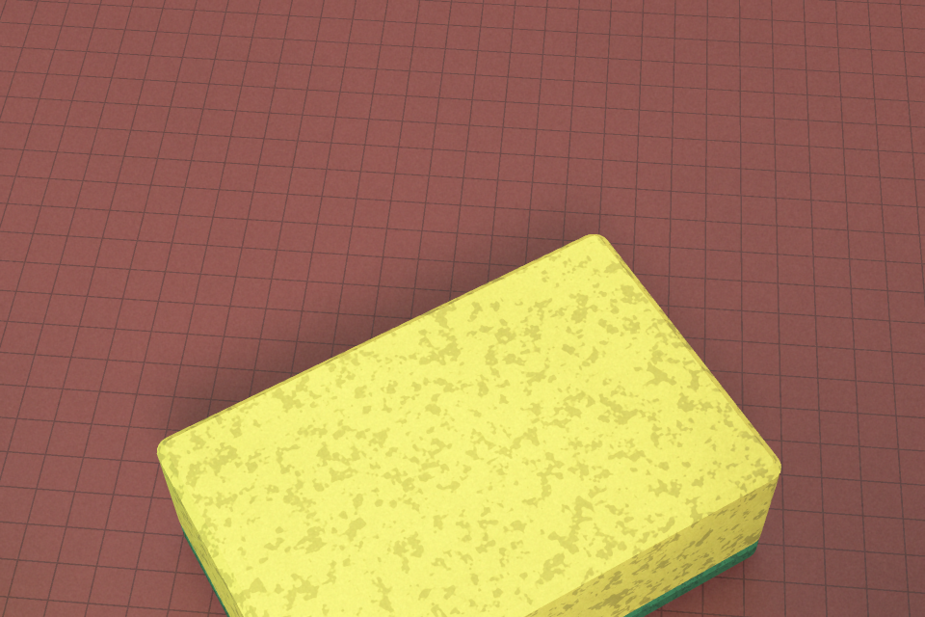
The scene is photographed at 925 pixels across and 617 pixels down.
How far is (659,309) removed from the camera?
0.362 meters

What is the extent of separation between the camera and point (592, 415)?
34.6 centimetres

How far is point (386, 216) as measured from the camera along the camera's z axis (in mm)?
426

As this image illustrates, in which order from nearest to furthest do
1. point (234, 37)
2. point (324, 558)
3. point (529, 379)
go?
1. point (324, 558)
2. point (529, 379)
3. point (234, 37)

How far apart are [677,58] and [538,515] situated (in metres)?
0.172

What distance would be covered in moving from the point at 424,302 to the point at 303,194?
4.7cm

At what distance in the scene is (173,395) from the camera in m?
0.396

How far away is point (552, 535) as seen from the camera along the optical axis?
0.330 meters

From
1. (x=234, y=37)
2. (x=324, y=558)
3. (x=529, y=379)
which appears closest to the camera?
(x=324, y=558)

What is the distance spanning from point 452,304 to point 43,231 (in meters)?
0.124

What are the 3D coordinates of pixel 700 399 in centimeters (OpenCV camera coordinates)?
(5.0, 1.9, 34.8)

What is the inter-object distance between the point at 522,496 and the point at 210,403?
9.5cm

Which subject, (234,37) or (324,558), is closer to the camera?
(324,558)

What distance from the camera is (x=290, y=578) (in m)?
0.326

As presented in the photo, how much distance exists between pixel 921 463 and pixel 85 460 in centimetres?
19.6

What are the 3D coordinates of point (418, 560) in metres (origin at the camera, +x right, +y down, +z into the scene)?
(-0.009, 0.050, 0.327)

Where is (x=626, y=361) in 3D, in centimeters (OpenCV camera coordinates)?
(3.5, 1.1, 35.3)

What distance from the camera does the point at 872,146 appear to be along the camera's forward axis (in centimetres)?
43.8

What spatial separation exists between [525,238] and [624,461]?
9.7 centimetres

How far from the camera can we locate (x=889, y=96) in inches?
17.60

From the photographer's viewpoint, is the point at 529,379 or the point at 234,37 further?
the point at 234,37

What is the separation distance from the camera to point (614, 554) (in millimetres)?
328
